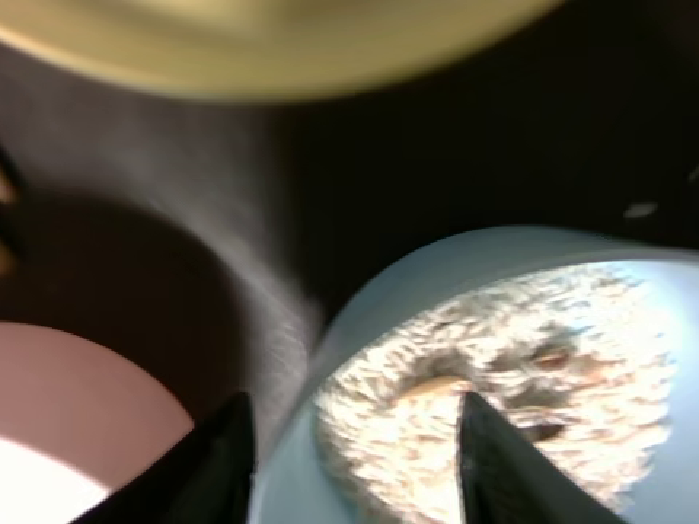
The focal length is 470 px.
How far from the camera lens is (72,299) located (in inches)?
4.80

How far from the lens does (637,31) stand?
103 mm

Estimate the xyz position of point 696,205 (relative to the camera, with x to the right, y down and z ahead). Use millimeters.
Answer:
(88, -14, 118)

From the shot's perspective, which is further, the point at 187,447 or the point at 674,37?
the point at 674,37

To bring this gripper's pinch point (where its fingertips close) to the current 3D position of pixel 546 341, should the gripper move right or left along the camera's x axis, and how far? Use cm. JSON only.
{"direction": "right", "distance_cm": 5.1}

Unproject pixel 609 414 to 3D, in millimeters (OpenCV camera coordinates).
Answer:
(71, 41, 128)

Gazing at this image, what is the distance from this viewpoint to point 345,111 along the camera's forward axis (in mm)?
107

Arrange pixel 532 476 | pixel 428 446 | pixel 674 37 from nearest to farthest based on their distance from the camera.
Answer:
pixel 532 476 < pixel 674 37 < pixel 428 446

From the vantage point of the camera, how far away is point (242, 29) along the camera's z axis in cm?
9.7

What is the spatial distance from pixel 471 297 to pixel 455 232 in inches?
0.66

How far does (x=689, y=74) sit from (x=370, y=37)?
74 mm

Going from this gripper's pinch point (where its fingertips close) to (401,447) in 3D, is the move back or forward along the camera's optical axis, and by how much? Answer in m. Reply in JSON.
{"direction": "forward", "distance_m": 0.035}

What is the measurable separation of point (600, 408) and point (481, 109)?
0.283 feet

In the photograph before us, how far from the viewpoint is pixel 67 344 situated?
4.82 inches

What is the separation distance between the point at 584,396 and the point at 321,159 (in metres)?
0.094

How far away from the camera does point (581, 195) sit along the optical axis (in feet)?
0.382

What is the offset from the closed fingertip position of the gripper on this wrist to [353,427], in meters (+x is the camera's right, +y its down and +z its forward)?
(0.001, 0.011, 0.034)

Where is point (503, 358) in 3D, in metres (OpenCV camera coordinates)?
(0.040, 0.025, 0.123)

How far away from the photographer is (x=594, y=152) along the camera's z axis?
11.2 centimetres

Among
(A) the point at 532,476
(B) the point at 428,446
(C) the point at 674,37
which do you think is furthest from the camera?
(B) the point at 428,446

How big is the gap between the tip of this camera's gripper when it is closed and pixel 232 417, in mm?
26

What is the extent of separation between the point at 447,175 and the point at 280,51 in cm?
4.7

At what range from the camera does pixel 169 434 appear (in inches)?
4.50

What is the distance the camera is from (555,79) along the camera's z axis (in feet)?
0.348

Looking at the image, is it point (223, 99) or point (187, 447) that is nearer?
point (187, 447)

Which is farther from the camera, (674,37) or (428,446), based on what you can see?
(428,446)

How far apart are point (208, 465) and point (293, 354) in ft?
0.207
